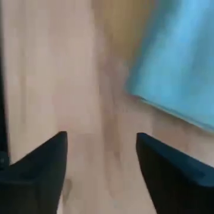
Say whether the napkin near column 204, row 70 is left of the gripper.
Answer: no
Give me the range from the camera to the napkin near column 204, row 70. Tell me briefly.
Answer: Roughly 6.3 inches from the viewpoint.
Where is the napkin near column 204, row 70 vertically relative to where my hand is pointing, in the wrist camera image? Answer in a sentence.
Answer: Nudge it 1.1 inches up.
